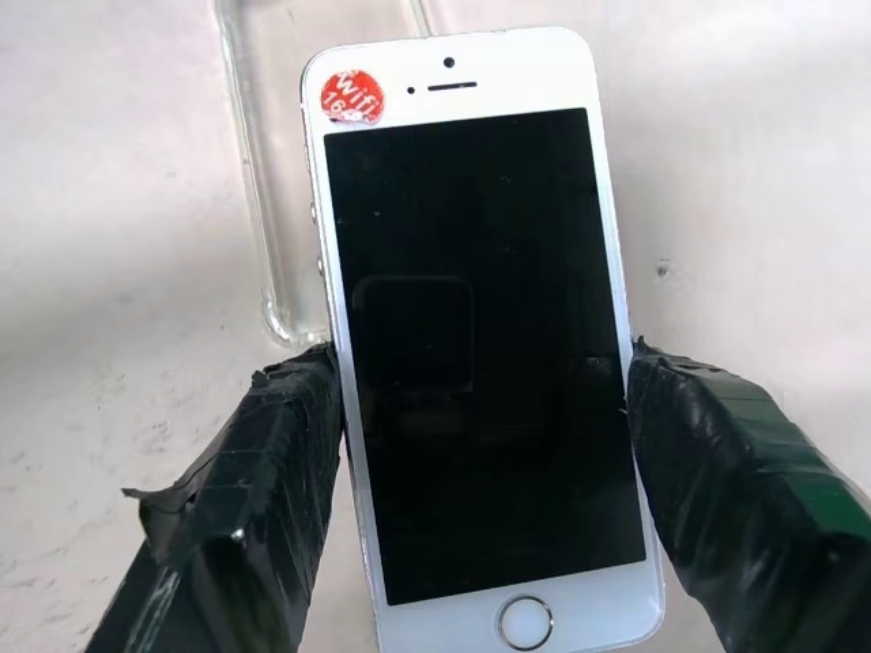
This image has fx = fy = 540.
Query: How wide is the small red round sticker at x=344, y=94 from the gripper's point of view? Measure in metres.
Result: about 0.012 metres
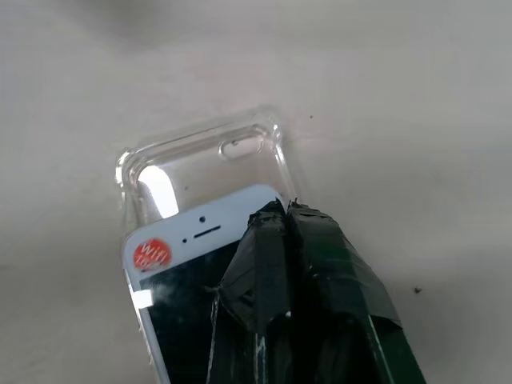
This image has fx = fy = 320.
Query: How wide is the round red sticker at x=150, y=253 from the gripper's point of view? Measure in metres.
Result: about 0.011 metres
